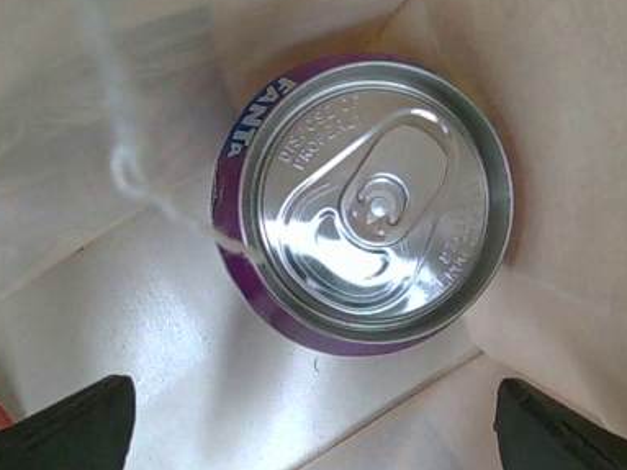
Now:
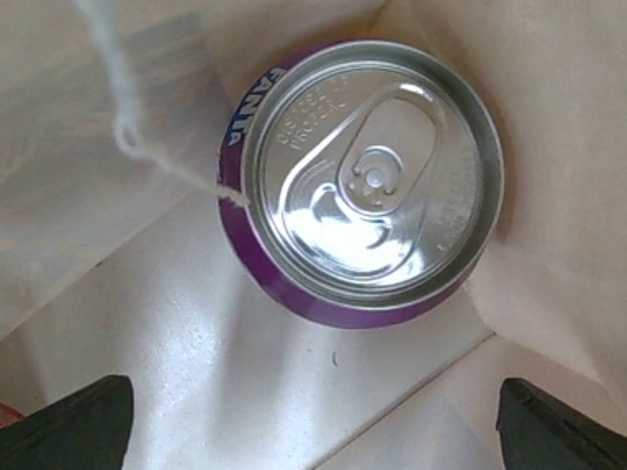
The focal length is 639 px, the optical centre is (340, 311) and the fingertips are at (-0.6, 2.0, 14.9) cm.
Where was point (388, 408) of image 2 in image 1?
[368, 419]
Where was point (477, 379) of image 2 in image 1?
[460, 397]
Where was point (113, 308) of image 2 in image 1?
[92, 295]
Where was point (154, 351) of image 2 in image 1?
[132, 342]
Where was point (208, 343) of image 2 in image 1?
[188, 339]
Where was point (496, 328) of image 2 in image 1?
[486, 347]
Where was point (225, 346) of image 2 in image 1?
[205, 343]
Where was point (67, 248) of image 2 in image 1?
[49, 233]
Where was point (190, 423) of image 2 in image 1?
[163, 418]
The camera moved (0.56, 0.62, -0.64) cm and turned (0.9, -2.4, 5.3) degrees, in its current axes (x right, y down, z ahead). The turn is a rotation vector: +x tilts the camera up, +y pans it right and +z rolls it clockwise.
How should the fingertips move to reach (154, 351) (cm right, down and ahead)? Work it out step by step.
Same point in image 1: (132, 342)
Lens distortion: small
With the camera's turn undone = (132, 342) rotated by (-0.9, 2.4, -5.3) degrees = (165, 369)
Shift in y = 369 − 351 = 18 px
Pixels from centre = 369 − 311 = 58 px
Depth = (focal length × move down − pixels from centre × move ahead) / shift = (639 × 0.62 − 58 × (-0.64)) / 18 = (396.18 − (-37.12)) / 18 = 433.3 / 18 = 24.1 cm
Right of the camera = (x − centre x) × depth / focal length = (154 − 340) × 24.1 / 639 = -7.0 cm
Down from the camera = (y − centre y) × depth / focal length = (351 − 311) × 24.1 / 639 = 1.5 cm
Offset = (right, down, depth) − fingertips = (-7.0, 1.5, 24.1) − (-0.6, 2.0, 14.9) = (-6.4, -0.5, 9.2) cm
Would closing now pinch that exact spot? no
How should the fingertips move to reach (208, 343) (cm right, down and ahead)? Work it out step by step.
Same point in image 1: (188, 339)
Lens distortion: small
With the camera's turn undone = (188, 339) rotated by (-0.9, 2.4, -5.3) degrees = (220, 361)
Shift in y = 361 − 343 = 18 px
Pixels from centre = 361 − 311 = 50 px
Depth = (focal length × move down − pixels from centre × move ahead) / shift = (639 × 0.62 − 50 × (-0.64)) / 18 = (396.18 − (-32)) / 18 = 428.18 / 18 = 23.8 cm
Right of the camera = (x − centre x) × depth / focal length = (208 − 340) × 23.8 / 639 = -4.9 cm
Down from the camera = (y − centre y) × depth / focal length = (343 − 311) × 23.8 / 639 = 1.2 cm
Offset = (right, down, depth) − fingertips = (-4.9, 1.2, 23.8) − (-0.6, 2.0, 14.9) = (-4.3, -0.8, 8.9) cm
Would closing now pinch that exact spot? no
